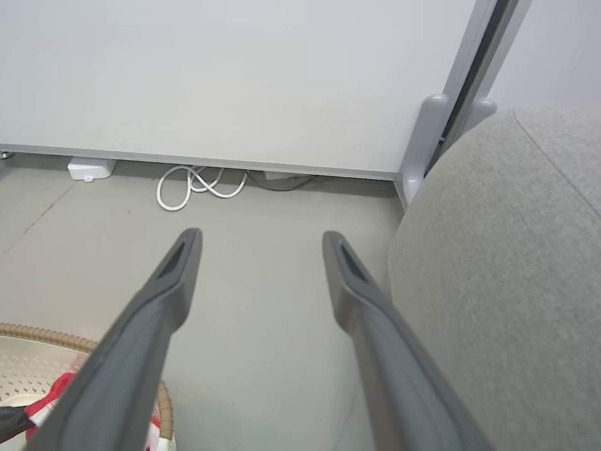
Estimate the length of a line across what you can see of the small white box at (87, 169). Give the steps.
True span ≈ 10.0 cm
Edges: (67, 168), (111, 171)
Span in pixels = √((111 − 67)² + (171 − 168)²) = 44 px
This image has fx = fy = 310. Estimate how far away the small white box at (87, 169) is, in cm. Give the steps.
Distance = focal length × true span ÷ span in pixels = 310 × 10.0 ÷ 44 = 70.5 cm
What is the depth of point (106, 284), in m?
0.520
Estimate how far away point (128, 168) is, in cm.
76.3
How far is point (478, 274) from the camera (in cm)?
20.4
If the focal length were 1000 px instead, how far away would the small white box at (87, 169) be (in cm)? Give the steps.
Distance = focal length × true span ÷ span in pixels = 1000 × 10.0 ÷ 44 = 227.3 cm
